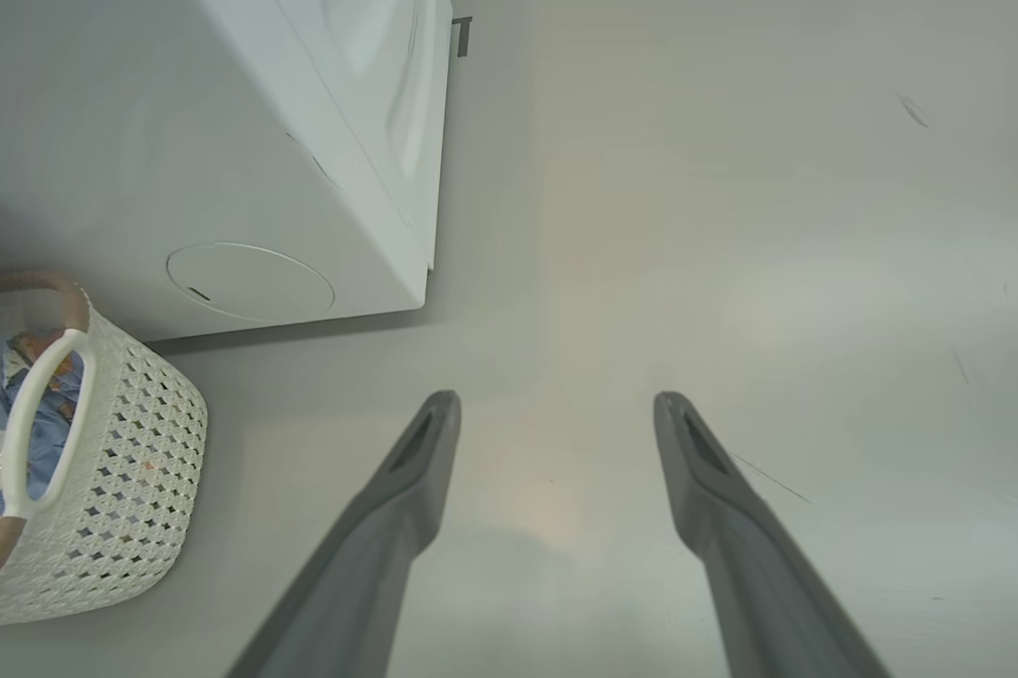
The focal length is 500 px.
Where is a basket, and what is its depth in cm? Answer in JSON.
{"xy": [78, 548], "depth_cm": 29.2}
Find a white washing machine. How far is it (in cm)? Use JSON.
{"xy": [177, 149], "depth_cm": 25.3}
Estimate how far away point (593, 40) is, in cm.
58.0
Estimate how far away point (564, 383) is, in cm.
39.6
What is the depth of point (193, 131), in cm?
24.5
